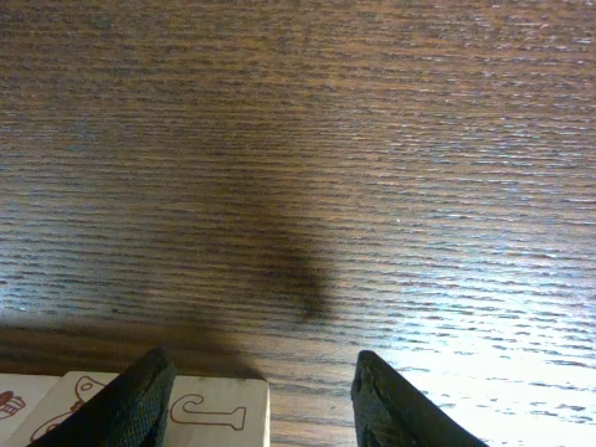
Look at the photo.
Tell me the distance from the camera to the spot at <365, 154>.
Somewhere near 4.0 inches.
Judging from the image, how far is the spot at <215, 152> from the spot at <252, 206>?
0.7 inches
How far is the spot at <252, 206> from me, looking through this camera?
Roughly 4.1 inches.
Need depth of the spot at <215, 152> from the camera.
It's roughly 4.0 inches from the lens.
